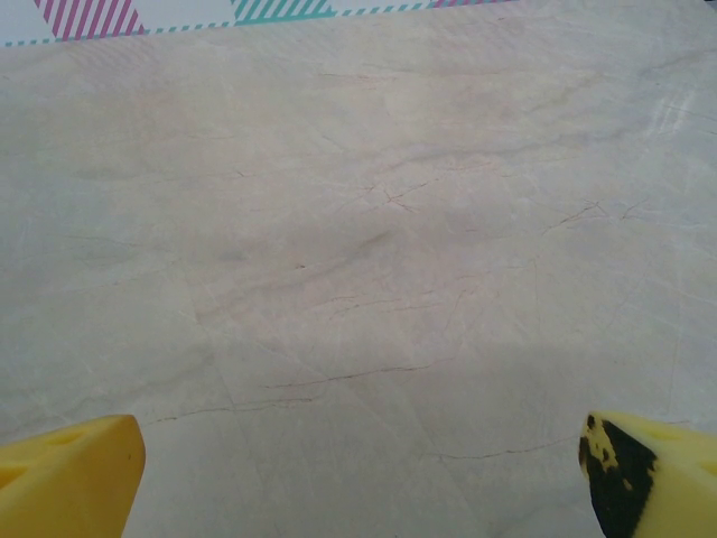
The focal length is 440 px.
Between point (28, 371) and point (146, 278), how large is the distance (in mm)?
59

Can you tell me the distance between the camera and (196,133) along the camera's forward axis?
0.27 m

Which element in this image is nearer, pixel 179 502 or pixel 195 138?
pixel 179 502

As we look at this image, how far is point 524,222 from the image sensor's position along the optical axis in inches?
8.08

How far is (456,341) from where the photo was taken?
172 millimetres

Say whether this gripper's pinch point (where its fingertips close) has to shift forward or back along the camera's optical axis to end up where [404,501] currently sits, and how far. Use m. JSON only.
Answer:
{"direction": "forward", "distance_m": 0.047}

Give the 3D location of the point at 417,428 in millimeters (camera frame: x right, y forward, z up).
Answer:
(22, 153, -55)

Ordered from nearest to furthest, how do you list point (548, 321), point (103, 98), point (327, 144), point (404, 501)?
point (404, 501)
point (548, 321)
point (327, 144)
point (103, 98)

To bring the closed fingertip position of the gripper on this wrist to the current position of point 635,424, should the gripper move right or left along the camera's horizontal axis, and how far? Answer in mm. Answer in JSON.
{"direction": "right", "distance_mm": 51}

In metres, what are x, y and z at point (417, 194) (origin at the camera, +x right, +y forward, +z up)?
(0.032, 0.223, 0.038)

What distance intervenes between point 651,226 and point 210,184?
22.1cm

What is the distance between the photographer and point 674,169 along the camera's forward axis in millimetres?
218

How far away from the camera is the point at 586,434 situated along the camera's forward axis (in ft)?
0.30

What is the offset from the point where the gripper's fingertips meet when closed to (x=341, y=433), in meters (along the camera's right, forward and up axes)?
(-0.006, 0.062, -0.022)

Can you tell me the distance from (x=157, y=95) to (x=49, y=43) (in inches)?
8.09

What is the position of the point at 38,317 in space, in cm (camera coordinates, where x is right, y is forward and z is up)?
(-14.2, 19.7, -2.1)

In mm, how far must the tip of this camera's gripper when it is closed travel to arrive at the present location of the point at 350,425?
66

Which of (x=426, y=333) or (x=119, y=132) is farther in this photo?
(x=119, y=132)

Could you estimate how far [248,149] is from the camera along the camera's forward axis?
0.26 m

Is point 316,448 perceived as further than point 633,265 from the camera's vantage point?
No

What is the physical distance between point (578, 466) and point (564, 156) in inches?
6.21

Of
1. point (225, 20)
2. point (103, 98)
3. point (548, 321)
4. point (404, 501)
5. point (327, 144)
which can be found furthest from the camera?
point (225, 20)

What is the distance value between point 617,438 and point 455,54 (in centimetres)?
28.9

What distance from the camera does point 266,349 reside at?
177 millimetres

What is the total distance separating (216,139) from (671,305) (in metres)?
0.25

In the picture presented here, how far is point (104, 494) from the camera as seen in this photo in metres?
0.08

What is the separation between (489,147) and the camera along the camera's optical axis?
0.790ft
